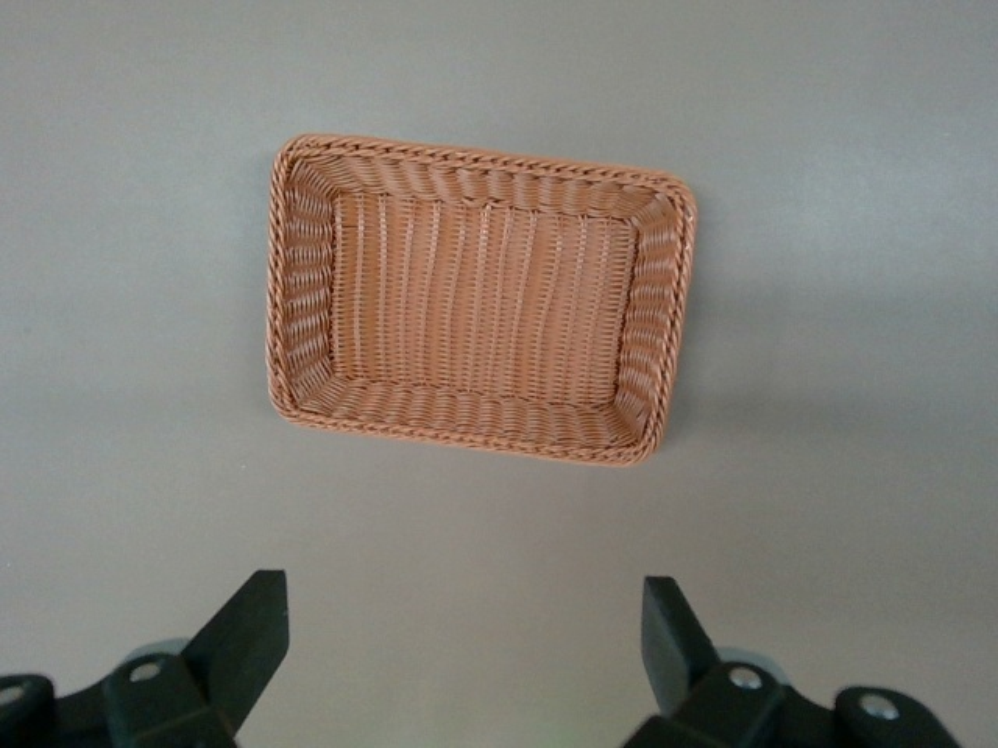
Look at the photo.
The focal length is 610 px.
**Question:** Where in the image do you see the brown basket, and how far from the camera (in inches)?
**Answer:** (482, 298), 21.9 in

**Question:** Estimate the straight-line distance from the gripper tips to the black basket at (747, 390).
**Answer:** black basket not visible

